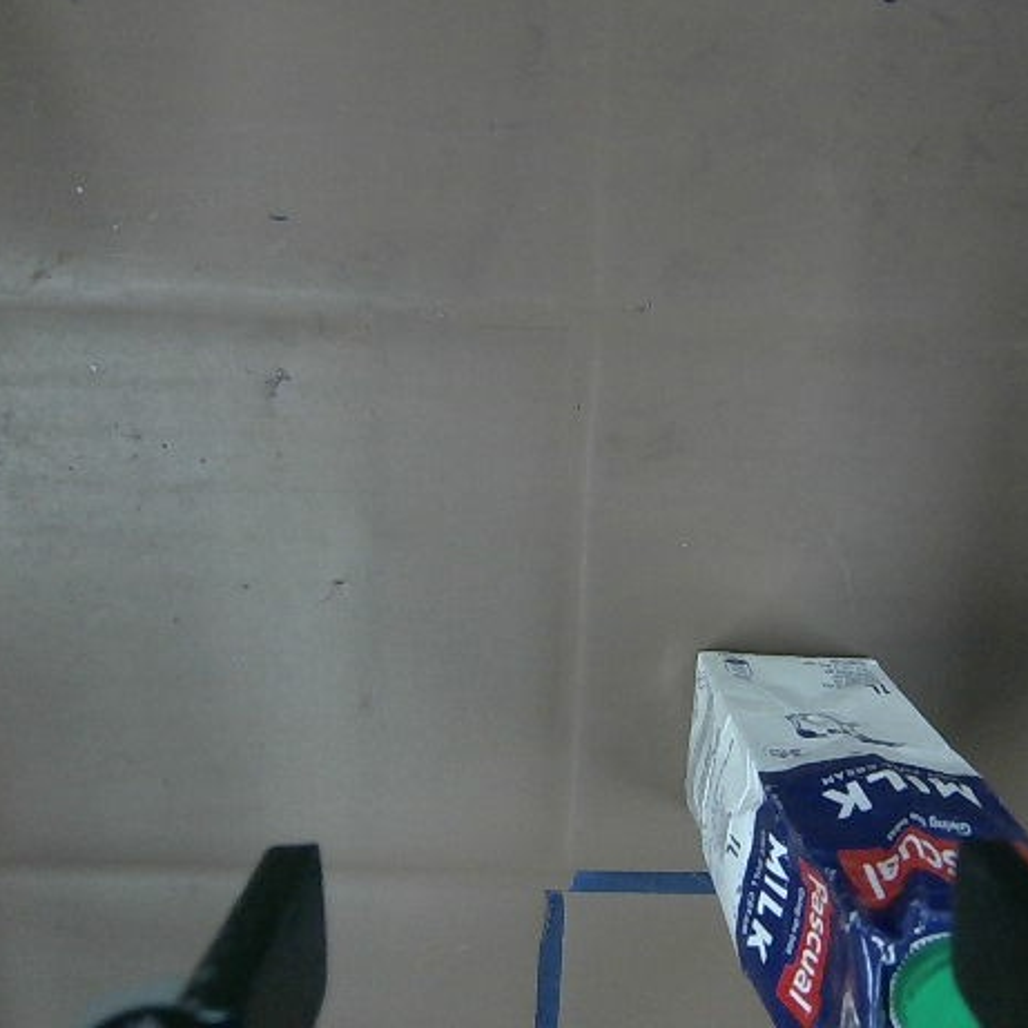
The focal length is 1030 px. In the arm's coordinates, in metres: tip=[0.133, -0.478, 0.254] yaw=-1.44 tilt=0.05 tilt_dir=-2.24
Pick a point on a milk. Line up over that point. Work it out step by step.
Milk: pixel (841, 850)
Where the gripper would land: (567, 559)
Offset right in the picture: about 0.066 m
Offset up in the picture: about -0.052 m
Picture right, in the arm's axes = (cos(yaw), sin(yaw)) = (cos(-1.44), sin(-1.44)) = (0.130, -0.991)
Picture up, in the arm's axes = (-sin(yaw), cos(yaw)) = (0.991, 0.130)
Move = offset right * picture right + offset up * picture up = 0.066 * (0.130, -0.991) + (-0.052) * (0.991, 0.130) = (-0.043, -0.072) m
New position = tip + move = (0.133, -0.478) + (-0.043, -0.072) = (0.090, -0.550) m
Distance to move = sqrt((-0.043)^2 + (-0.072)^2) = 0.084 m
Lined up to begin with (within 0.02 m)? 0.084 >= 0.02, so no
